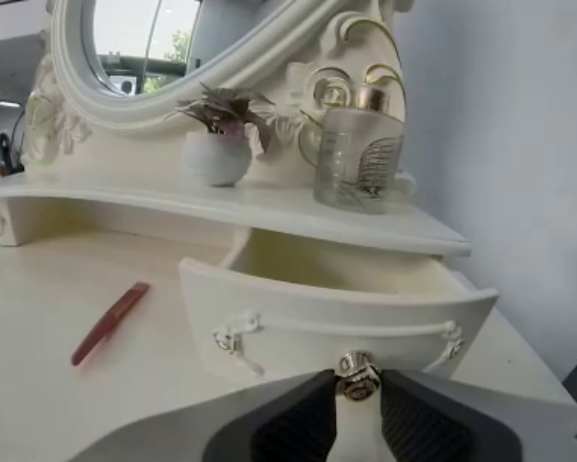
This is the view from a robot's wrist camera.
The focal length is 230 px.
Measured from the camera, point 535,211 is 26.0 centimeters away.
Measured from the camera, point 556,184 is 22.4 centimeters away.
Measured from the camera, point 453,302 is 8.6 centimeters away.
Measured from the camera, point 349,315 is 9.0 centimeters away.
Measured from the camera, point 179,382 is 12.2 centimeters away.
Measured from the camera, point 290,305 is 9.4 centimeters away.
